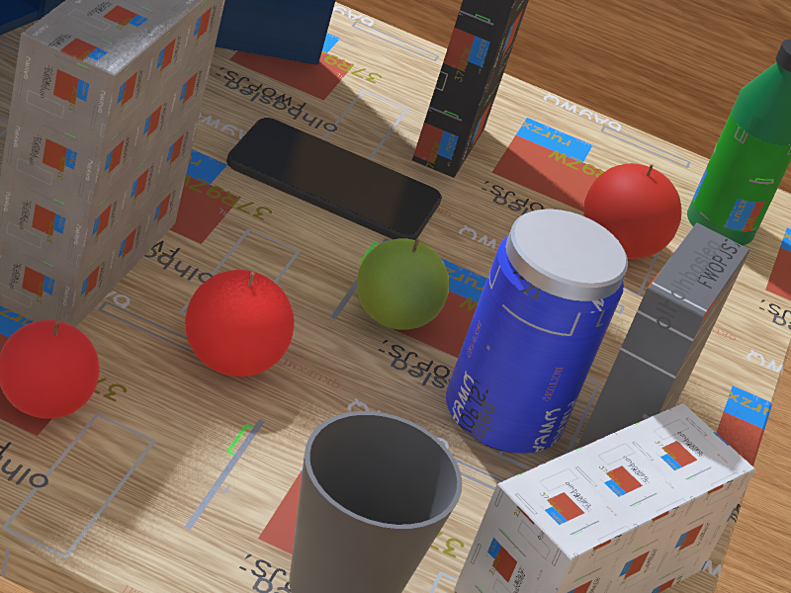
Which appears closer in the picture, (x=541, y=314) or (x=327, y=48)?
(x=541, y=314)

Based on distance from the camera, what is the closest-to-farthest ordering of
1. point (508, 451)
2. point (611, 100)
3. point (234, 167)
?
point (508, 451) → point (234, 167) → point (611, 100)

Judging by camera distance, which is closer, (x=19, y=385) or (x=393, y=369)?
(x=19, y=385)

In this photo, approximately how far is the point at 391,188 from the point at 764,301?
0.307m

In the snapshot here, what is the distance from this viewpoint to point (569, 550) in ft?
3.301

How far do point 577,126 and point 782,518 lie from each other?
1.042 meters

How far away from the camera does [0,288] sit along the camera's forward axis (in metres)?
1.174

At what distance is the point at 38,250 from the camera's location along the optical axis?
114.5cm

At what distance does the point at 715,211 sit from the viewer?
1446 millimetres

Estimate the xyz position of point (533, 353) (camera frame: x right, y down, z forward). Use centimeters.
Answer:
(8.7, 3.6, 113.9)

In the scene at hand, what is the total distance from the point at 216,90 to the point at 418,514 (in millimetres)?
514

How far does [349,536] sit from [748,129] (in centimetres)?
57.5

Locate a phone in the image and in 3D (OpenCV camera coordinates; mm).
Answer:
[334,179], at (-46, -90, 1377)

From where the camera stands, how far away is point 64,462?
1091 mm

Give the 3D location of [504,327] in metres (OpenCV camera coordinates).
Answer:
(0.069, 0.020, 1.140)

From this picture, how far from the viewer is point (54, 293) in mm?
1159

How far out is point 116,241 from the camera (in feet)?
3.894

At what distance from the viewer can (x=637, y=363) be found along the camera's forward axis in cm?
112.8
